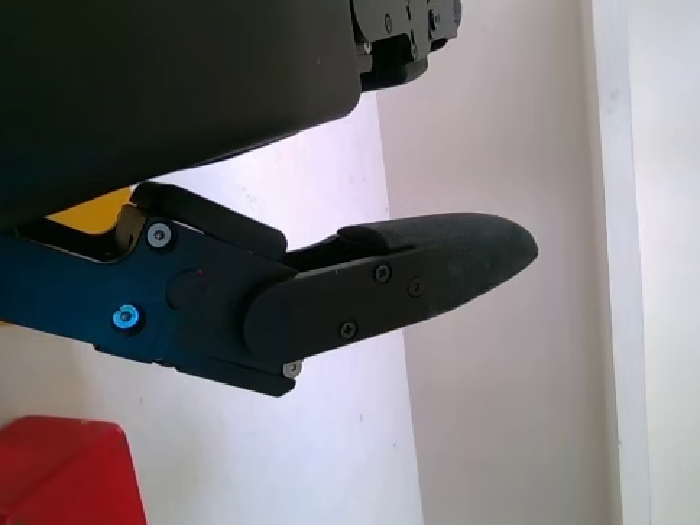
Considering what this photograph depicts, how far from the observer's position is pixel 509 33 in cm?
53.1

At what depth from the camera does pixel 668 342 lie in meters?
0.63

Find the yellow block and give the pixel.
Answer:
(97,207)

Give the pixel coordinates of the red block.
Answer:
[23, 499]

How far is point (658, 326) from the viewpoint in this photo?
2.072 feet

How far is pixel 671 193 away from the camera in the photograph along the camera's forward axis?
58.6 centimetres

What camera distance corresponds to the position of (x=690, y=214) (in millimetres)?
589

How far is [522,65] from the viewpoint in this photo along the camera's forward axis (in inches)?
21.14

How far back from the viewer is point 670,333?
2.071 ft

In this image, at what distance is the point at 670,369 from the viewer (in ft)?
2.11
